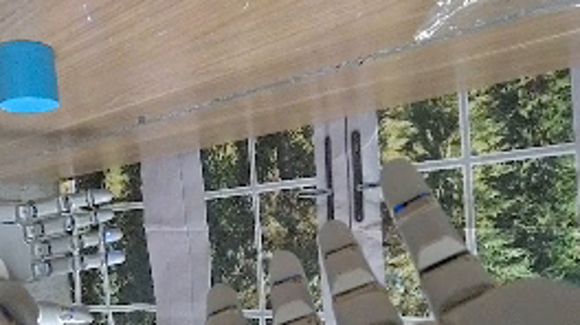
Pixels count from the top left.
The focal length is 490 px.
> What is the depth value of the spot at pixel (348, 64)?
A: 47.7 centimeters
B: 242.4 centimeters
C: 141.0 centimeters
D: 82.0 centimeters
A: 47.7 centimeters
> Seen from the camera, which is farther off, the spot at pixel (508, 16) or the spot at pixel (12, 130)?
A: the spot at pixel (12, 130)
B: the spot at pixel (508, 16)
A: the spot at pixel (12, 130)
> How far is the spot at pixel (313, 36) from where the picture was taken?
A: 84.9 centimeters
B: 39.1 centimeters
C: 184.4 centimeters
B: 39.1 centimeters
> Give me the range from the camera to the spot at pixel (565, 1).
A: 40.0 centimeters
B: 8.3 centimeters
C: 14.0 centimeters
D: 23.7 centimeters
A: 40.0 centimeters
> What's the depth to the spot at pixel (77, 251)?
A: 54.3 centimeters
B: 5.6 centimeters
C: 11.9 centimeters
D: 25.4 centimeters
A: 54.3 centimeters
> Depth estimate for the spot at pixel (293, 99), please.
A: 59.8 centimeters
B: 86.6 centimeters
A: 59.8 centimeters
